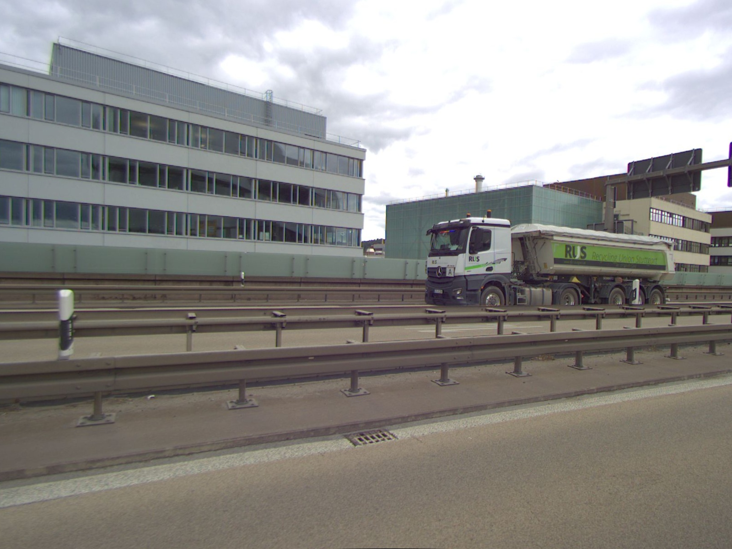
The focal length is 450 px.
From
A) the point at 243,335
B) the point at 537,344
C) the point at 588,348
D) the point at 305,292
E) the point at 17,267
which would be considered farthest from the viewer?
the point at 305,292

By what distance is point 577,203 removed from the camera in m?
73.5

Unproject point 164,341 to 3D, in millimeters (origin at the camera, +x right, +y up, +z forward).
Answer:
(-3537, -1135, 8146)

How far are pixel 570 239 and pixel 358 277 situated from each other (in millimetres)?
9964

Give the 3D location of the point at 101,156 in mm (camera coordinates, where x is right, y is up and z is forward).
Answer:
(-20330, 8739, 36138)

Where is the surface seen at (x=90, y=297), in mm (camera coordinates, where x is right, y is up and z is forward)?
(-10399, -835, 17765)

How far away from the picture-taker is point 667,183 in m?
26.8

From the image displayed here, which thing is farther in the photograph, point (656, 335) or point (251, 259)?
point (251, 259)

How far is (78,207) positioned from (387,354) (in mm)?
37395

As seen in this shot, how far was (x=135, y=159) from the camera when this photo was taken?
37.2m

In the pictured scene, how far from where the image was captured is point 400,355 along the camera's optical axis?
540 centimetres

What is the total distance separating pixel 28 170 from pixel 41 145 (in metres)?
2.01

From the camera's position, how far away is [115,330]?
5.88 m

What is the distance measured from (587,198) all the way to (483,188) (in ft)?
64.1

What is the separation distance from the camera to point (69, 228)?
3469cm

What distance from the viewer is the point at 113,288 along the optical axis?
17019mm

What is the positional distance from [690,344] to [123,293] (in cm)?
1885

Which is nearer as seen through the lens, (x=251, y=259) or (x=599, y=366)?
(x=599, y=366)

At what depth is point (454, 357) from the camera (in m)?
5.80

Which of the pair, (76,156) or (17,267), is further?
(76,156)

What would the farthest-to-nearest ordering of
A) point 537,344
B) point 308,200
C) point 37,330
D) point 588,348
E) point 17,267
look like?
point 308,200 > point 17,267 > point 588,348 > point 537,344 > point 37,330

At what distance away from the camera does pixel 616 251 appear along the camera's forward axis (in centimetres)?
1788

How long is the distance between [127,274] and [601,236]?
18.7m
